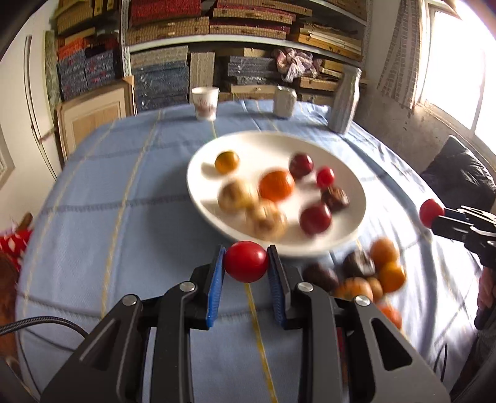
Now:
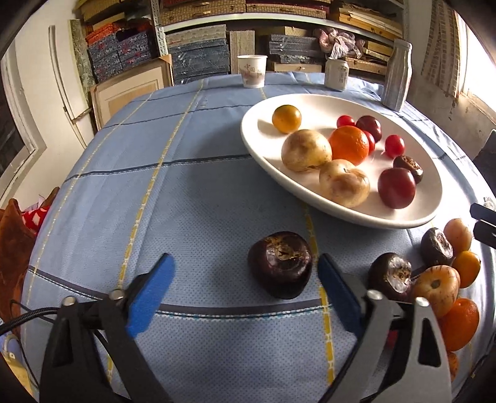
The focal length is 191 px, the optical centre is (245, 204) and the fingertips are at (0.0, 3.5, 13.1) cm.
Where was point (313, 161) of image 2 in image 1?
[241, 205]
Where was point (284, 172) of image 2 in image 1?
[217, 215]
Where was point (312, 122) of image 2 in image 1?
[250, 162]
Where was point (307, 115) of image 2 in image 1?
[247, 155]
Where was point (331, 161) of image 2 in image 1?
[254, 206]
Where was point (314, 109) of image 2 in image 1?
[253, 147]
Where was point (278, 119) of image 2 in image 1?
[219, 163]
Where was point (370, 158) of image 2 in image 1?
[299, 191]
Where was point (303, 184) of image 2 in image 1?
[231, 224]
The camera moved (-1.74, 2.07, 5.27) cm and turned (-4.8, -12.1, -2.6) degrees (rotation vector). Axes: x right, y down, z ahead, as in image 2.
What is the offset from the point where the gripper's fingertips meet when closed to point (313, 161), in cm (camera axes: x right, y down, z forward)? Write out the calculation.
Match in image 1: (241, 205)
Lens distortion: too large to triangulate
Depth: about 14.8 cm
Right of the camera: about 5.7 cm
Down from the camera: about -3.6 cm
Offset = (right, down, depth) - fingertips = (5.7, -3.6, 14.8) - (0.0, 3.5, 13.1) = (5.7, -7.1, 1.7) cm
Would the fingertips close on that exact spot? no
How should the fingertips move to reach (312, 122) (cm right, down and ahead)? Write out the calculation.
Match in image 1: (250, 162)
Lens distortion: too large to triangulate
Depth: about 24.8 cm
Right of the camera: about 9.8 cm
Down from the camera: about -11.8 cm
Offset = (right, down, depth) - fingertips = (9.8, -11.8, 24.8) - (0.0, 3.5, 13.1) = (9.8, -15.3, 11.7) cm
Would the fingertips close on that exact spot? no
